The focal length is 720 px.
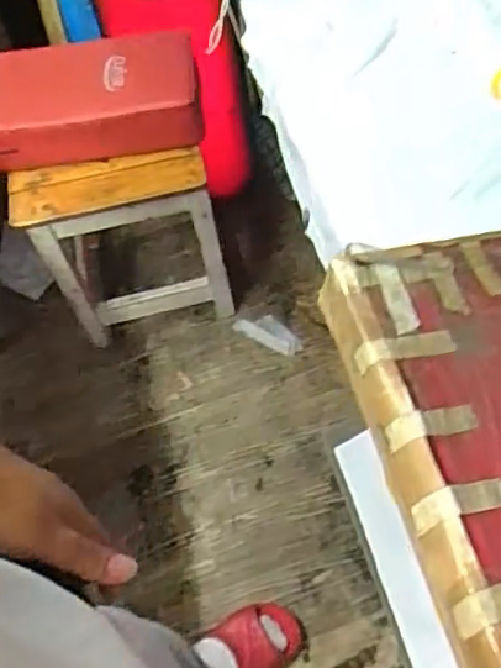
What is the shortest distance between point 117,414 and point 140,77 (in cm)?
69.2

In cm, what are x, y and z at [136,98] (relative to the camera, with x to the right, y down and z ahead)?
(-18.8, -38.7, 114.6)

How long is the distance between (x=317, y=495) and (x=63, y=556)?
996 mm

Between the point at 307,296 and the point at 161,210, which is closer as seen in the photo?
the point at 161,210

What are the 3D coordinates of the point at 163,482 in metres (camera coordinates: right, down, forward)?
(-0.163, 0.276, 1.446)

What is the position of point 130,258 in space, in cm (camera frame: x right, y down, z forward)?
(-27.6, -17.8, 166.6)

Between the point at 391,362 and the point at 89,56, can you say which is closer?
the point at 391,362

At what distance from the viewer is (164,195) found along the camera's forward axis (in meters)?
1.192

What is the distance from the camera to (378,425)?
327mm

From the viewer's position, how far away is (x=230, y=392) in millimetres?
1500

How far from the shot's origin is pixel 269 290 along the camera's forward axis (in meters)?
1.633

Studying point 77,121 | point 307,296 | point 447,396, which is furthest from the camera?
point 307,296

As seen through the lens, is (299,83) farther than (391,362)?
Yes

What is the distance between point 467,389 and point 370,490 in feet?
0.603

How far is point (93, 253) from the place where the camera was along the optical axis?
166.9 centimetres

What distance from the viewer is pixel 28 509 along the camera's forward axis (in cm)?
42.8

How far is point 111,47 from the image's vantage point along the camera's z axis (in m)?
1.197

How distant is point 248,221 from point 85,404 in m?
0.548

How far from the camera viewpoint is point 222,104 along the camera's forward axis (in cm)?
138.9

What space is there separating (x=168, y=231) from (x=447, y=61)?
95.7 cm

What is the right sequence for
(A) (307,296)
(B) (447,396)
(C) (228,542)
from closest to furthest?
(B) (447,396) < (C) (228,542) < (A) (307,296)

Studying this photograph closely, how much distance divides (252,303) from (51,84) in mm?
651

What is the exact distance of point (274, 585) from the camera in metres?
1.327
